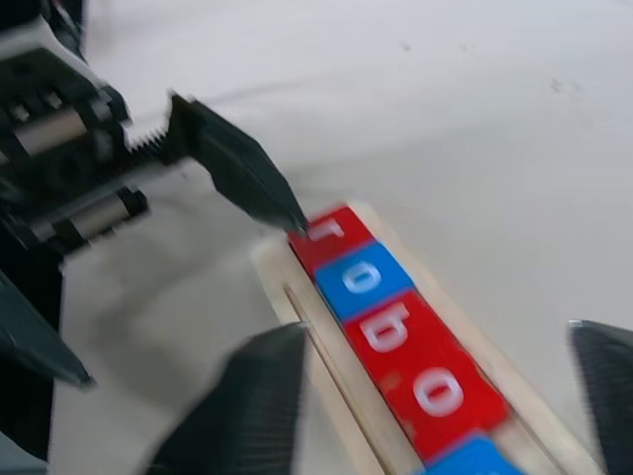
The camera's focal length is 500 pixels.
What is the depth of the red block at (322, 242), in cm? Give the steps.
Actual span ~ 3.1 cm
Edges: (297, 257), (360, 220)
Span in pixels = sqrt((360 - 297)**2 + (257 - 220)**2) = 73 px
Distance = focal length * actual span / span in pixels = 500 * 3.1 / 73 = 21.2 cm
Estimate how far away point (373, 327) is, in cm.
17.6
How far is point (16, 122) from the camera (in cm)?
16.5
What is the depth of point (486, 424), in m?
0.147
